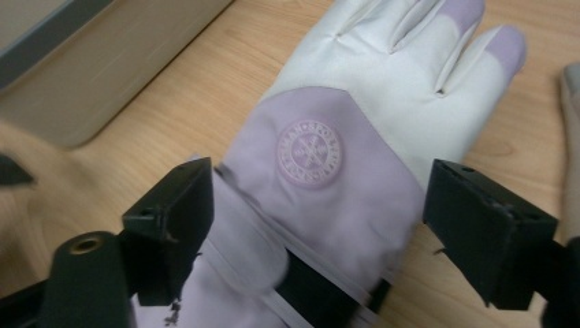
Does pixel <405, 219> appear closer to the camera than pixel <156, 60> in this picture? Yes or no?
Yes.
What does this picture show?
A white and pale purple glove with a round emblem lies on a wood-grain surface between the black jaws of a gripper, with part of a pale container at the upper left.
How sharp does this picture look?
Soft and slightly blurry
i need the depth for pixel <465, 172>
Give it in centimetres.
8.2
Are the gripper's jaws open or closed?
Open
